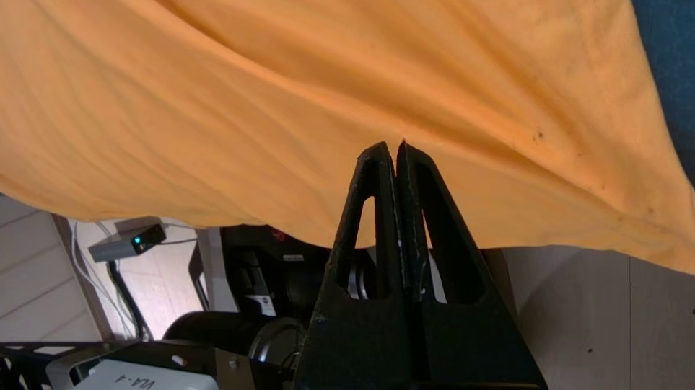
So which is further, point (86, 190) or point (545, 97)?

Point (86, 190).

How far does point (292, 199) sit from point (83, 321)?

1450 millimeters.

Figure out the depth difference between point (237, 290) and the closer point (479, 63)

664 millimeters.

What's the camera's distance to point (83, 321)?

1454 millimeters.

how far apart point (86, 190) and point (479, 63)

342 millimeters.

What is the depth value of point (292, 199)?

293 millimeters.

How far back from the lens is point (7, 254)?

1270 millimeters.

